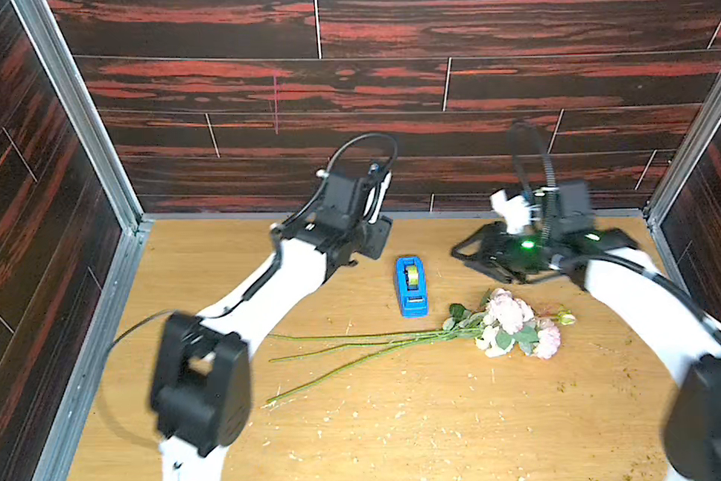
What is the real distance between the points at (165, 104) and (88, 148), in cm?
19.4
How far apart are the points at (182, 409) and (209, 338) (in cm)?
7.4
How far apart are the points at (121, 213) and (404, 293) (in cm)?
66.2
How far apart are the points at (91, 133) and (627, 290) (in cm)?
97.3
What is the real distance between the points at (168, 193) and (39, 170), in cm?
30.9
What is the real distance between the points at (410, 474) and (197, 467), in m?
0.40
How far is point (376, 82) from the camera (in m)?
0.96
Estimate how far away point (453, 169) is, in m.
1.12
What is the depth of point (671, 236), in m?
1.23
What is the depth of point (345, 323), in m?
1.04
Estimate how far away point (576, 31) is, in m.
0.91
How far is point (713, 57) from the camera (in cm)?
96.1
